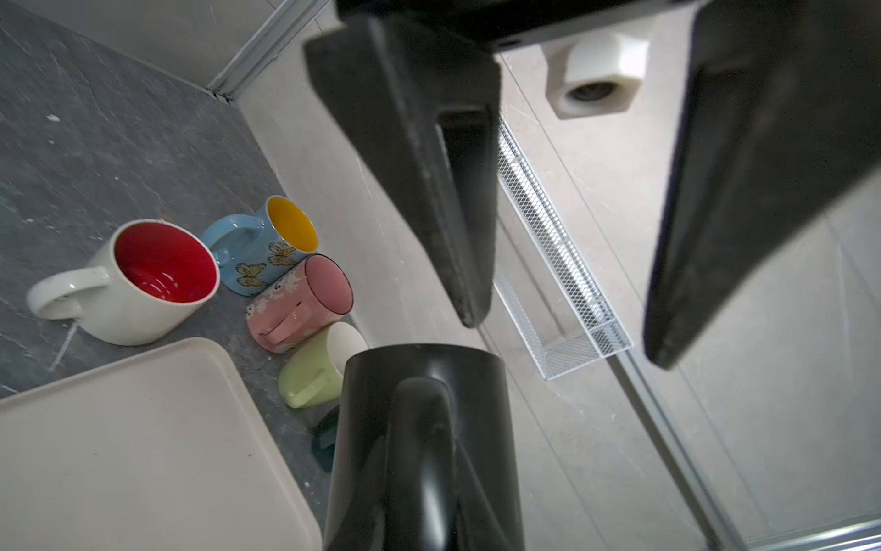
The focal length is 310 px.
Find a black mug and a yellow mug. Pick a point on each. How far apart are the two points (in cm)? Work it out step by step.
Black mug: at (423, 475), depth ≈ 6.7 cm
Yellow mug: at (310, 377), depth ≈ 36.4 cm
Offset in the image plane ≈ 15.2 cm
Depth offset = 36.4 − 6.7 = 29.7 cm
Total distance = √(offset in the image plane² + depth offset²) = √(15.2² + 29.7²) = 33.4 cm
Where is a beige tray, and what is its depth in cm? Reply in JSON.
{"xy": [142, 460], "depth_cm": 25.8}
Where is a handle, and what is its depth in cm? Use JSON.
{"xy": [234, 222], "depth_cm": 33.6}
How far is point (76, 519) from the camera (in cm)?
21.5
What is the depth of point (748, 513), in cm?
52.5
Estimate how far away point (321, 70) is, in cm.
6.0
